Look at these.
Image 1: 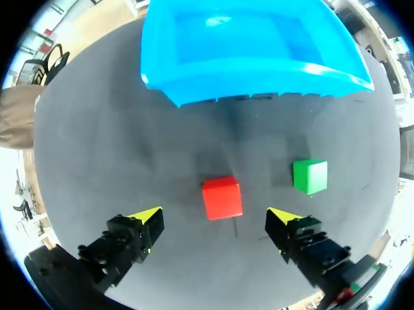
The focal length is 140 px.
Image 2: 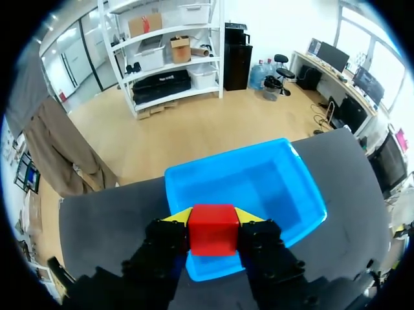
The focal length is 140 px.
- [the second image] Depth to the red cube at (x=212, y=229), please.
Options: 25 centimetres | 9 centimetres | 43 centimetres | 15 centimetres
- 9 centimetres
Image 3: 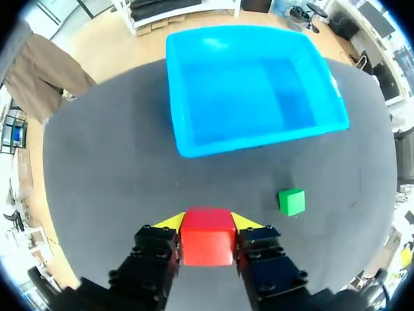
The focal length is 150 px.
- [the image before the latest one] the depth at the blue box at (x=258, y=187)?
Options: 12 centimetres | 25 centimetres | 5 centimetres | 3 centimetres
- 25 centimetres
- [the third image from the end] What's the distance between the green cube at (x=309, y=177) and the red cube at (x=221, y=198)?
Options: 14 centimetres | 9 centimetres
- 9 centimetres
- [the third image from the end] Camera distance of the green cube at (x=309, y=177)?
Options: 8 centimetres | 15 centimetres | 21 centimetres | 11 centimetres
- 11 centimetres
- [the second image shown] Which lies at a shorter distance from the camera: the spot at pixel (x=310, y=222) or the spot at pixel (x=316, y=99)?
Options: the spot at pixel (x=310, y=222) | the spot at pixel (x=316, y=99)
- the spot at pixel (x=310, y=222)
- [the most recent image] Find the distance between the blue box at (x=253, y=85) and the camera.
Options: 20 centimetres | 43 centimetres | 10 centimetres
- 20 centimetres
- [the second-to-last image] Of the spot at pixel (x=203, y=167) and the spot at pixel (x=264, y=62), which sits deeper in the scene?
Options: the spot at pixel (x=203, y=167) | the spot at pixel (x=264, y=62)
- the spot at pixel (x=264, y=62)
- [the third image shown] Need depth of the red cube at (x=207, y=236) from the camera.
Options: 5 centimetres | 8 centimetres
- 8 centimetres
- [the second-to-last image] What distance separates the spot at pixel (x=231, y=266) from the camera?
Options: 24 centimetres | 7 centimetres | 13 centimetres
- 13 centimetres
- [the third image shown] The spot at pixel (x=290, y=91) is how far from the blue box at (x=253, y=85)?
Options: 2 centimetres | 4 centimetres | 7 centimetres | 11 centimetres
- 7 centimetres
